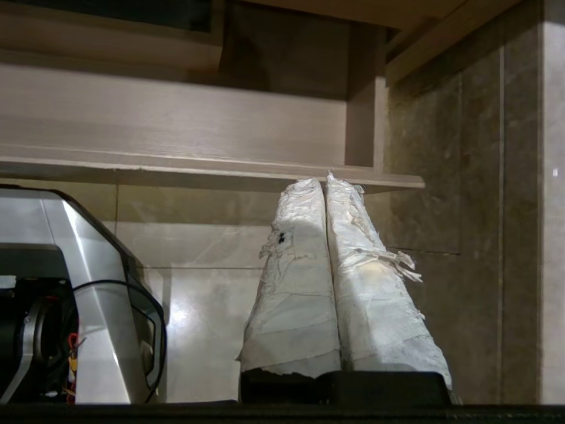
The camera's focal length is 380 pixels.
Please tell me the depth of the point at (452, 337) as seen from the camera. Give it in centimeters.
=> 61.9
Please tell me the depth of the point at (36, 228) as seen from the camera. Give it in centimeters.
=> 63.7
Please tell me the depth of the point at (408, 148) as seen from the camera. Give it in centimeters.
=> 74.8
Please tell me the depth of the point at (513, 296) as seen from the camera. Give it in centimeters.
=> 49.8
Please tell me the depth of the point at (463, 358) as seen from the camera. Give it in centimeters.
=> 59.2
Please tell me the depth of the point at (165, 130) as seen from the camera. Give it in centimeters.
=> 65.7
